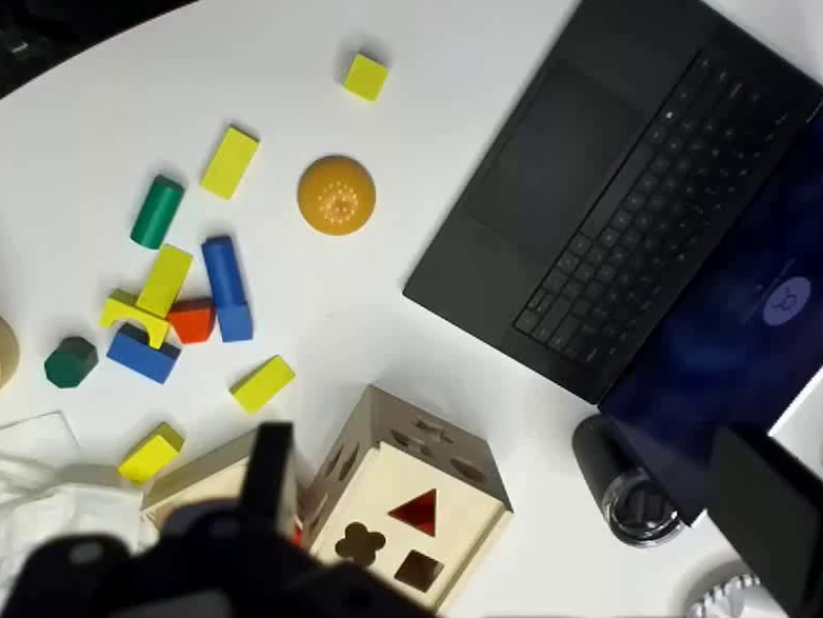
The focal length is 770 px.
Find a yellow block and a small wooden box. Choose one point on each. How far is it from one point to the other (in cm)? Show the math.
Yellow block: pixel (235, 153), depth: about 69.1 cm
Small wooden box: pixel (407, 516), depth: about 70.3 cm
Gap across the image: about 36.3 cm
Depth gap = 70.3 - 69.1 = 1.2 cm
Straight-line distance = sqrt(gap across the image^2 + depth gap^2) = sqrt(36.3^2 + 1.2^2) = 36.3 cm
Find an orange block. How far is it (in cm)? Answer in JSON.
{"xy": [193, 313], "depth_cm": 74.1}
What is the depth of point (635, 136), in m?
0.705
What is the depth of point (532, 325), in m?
0.770
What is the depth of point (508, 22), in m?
0.668
